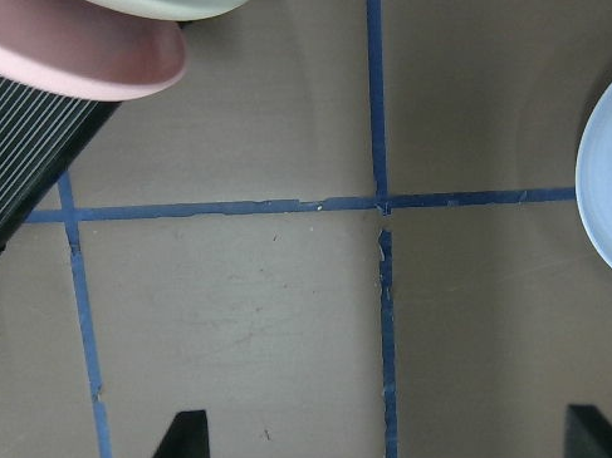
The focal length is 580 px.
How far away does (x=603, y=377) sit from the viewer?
0.46 metres

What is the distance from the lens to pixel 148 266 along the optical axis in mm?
467

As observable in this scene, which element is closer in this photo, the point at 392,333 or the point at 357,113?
the point at 357,113

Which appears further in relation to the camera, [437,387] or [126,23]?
[437,387]

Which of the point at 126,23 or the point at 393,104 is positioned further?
the point at 393,104

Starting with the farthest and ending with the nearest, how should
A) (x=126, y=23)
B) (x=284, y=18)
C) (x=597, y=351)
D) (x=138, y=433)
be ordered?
(x=138, y=433) → (x=597, y=351) → (x=284, y=18) → (x=126, y=23)

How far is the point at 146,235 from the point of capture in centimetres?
46.1

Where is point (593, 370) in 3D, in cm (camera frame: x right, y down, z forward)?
(23.3, 11.5, 46.3)

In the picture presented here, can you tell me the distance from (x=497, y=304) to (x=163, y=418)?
0.954ft

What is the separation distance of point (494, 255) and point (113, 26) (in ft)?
1.02

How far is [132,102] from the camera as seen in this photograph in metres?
0.43

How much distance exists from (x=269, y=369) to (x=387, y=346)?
98 millimetres

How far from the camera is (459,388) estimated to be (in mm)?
474

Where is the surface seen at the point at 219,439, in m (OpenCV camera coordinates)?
(-0.073, 0.178, 0.501)

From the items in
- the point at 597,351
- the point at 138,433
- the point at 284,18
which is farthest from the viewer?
the point at 138,433

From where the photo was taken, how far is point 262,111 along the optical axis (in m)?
0.43

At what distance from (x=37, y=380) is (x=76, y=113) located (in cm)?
23.3

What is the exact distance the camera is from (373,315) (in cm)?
46.4

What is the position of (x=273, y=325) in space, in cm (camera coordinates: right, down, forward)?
(-2.6, 7.8, 47.2)

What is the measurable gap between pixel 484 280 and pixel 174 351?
256mm

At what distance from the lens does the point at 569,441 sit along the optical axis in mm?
141

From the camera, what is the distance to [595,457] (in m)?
0.13

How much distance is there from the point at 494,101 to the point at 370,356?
0.732ft
